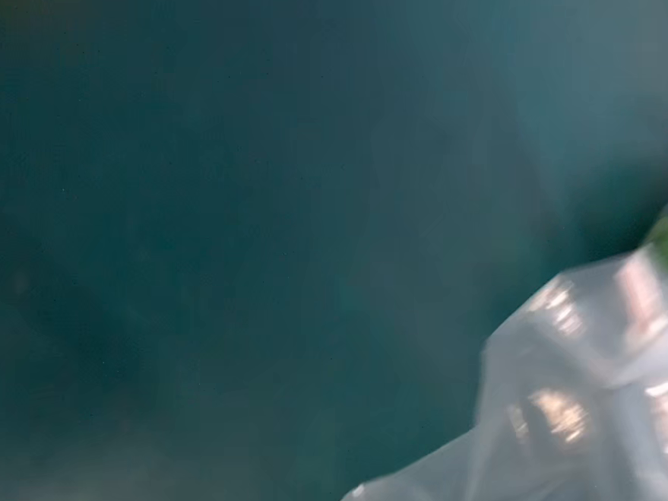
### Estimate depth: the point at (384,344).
Approx. 0.176 m

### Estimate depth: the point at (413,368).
Approx. 0.182 m

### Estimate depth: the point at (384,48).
Approx. 0.175 m

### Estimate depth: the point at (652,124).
Approx. 0.254 m

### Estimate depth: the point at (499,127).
Approx. 0.200 m

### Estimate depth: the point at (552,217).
Approx. 0.217 m

